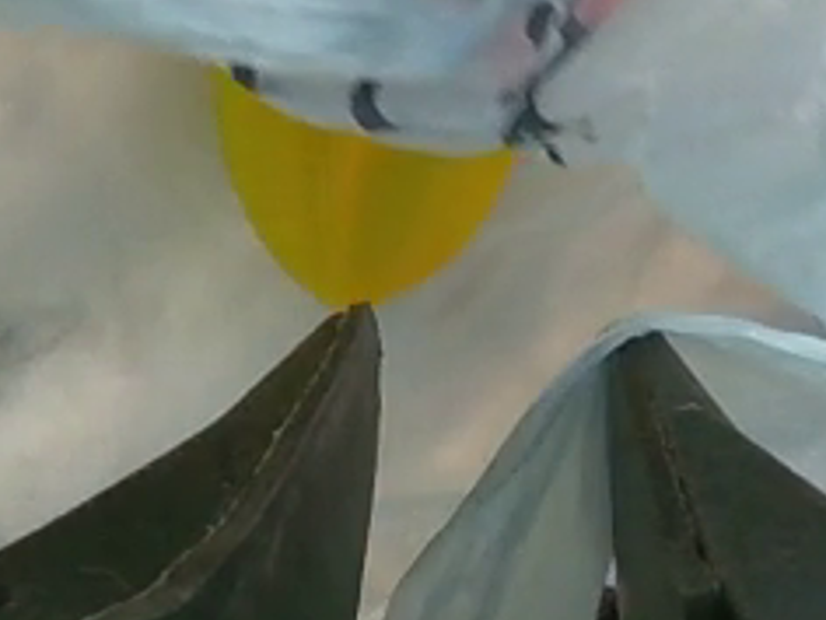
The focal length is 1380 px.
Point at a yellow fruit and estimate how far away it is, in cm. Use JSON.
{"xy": [348, 208], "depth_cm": 24.2}
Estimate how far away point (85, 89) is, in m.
0.254
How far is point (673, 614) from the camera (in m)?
0.072
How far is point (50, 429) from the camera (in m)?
0.252
